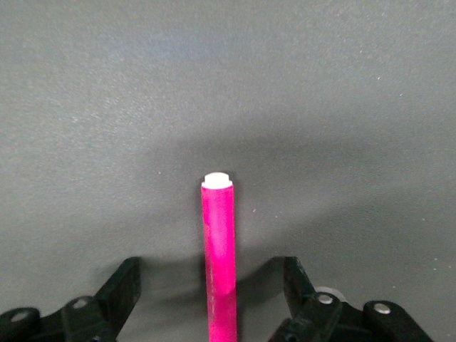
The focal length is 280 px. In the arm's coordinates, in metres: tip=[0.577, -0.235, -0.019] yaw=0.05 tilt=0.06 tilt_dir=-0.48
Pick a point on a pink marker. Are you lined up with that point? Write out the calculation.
Pink marker: at (219, 249)
Where the gripper would land: (212, 278)
Offset right in the image ~ 0.003 m
Offset up in the image ~ 0.027 m
Image right, in the arm's axes = (cos(yaw), sin(yaw)) = (cos(0.05), sin(0.05)) = (0.999, 0.050)
Image up, in the arm's axes = (-sin(yaw), cos(yaw)) = (-0.050, 0.999)
Move = offset right * image right + offset up * image up = 0.003 * (0.999, 0.050) + 0.027 * (-0.050, 0.999) = (0.002, 0.027) m
Goal = tip + move = (0.577, -0.235) + (0.002, 0.027) = (0.579, -0.208) m
Distance to move = sqrt(0.002**2 + 0.027**2) = 0.027 m
Lined up (within 0.02 m)? 0.027 >= 0.02, so no
